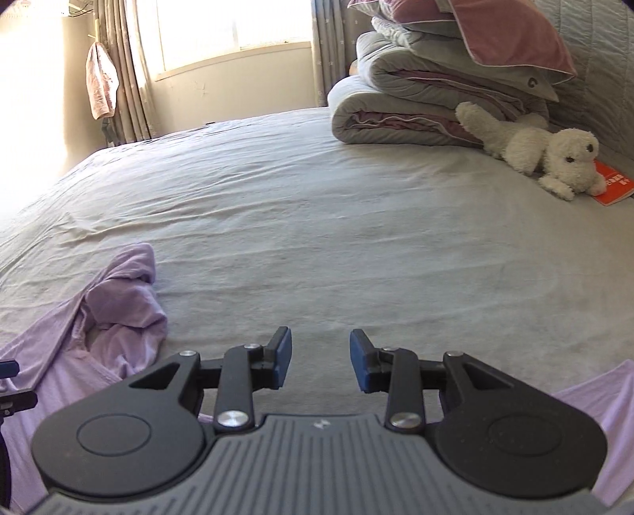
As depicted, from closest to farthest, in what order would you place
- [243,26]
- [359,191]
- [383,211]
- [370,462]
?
[370,462] < [383,211] < [359,191] < [243,26]

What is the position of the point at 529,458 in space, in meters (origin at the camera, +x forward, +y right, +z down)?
(0.036, 0.041, 0.038)

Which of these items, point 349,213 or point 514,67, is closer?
point 349,213

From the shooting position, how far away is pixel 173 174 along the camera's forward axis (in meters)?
0.64

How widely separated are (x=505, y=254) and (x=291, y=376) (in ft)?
0.82

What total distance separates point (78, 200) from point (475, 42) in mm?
1062

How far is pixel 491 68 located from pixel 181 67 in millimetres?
2439

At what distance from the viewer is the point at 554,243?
277 millimetres

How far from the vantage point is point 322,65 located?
1874 mm

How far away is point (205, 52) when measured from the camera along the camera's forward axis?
6.278 ft

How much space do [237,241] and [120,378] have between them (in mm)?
210

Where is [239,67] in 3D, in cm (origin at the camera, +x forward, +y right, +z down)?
(196.2, -65.9, -160.2)

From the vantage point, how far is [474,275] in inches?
10.06

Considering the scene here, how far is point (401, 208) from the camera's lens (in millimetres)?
368

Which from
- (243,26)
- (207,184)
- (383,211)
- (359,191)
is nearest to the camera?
(383,211)

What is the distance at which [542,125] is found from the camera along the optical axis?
49.1 centimetres

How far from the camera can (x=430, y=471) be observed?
4.0cm

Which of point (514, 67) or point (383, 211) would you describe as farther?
point (514, 67)

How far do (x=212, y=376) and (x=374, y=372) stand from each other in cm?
5.1

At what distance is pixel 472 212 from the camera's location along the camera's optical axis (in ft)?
1.13

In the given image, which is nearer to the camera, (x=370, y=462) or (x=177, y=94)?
(x=370, y=462)

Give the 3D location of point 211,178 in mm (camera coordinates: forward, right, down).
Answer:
(561, -223, -175)

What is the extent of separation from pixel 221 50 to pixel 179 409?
2751mm
